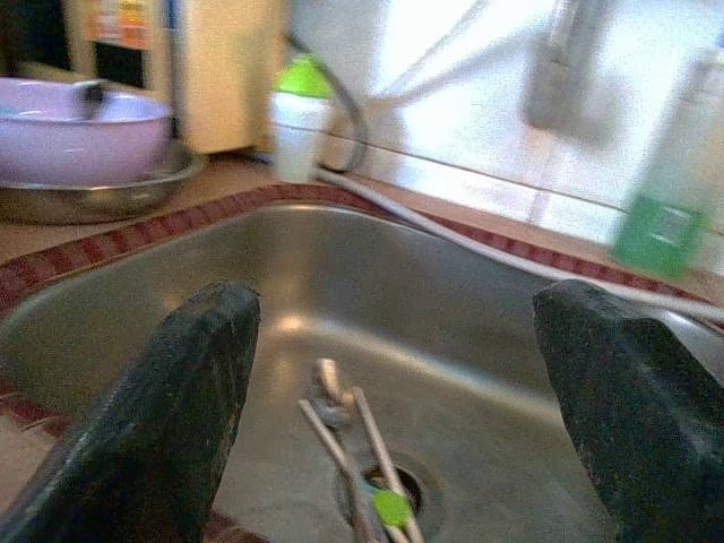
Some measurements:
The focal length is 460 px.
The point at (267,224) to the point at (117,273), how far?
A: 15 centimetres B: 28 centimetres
A
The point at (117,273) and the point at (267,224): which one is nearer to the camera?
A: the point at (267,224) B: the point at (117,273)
B
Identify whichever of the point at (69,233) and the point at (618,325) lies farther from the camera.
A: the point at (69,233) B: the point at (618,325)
A
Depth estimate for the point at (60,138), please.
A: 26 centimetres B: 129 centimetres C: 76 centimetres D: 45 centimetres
A
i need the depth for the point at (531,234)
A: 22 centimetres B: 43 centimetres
B
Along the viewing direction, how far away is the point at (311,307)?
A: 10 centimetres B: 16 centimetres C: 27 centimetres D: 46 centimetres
D
